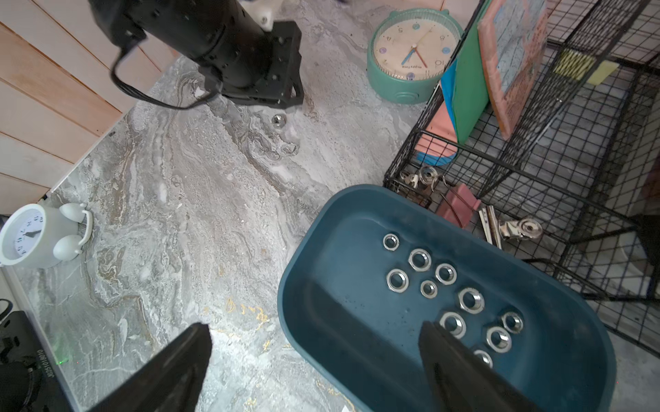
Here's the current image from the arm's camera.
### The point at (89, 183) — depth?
0.393 m.

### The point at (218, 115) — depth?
0.386 m.

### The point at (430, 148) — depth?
0.252 m.

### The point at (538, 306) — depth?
0.218 m.

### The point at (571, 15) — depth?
0.307 m.

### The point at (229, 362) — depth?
0.273 m.

